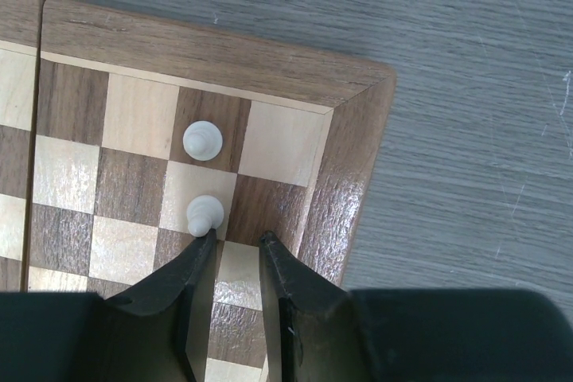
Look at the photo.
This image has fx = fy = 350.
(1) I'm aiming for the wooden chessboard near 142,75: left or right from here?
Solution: left
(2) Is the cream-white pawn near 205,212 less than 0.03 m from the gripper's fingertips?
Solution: yes
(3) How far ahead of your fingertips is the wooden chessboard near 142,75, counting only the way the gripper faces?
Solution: roughly 0.044 m
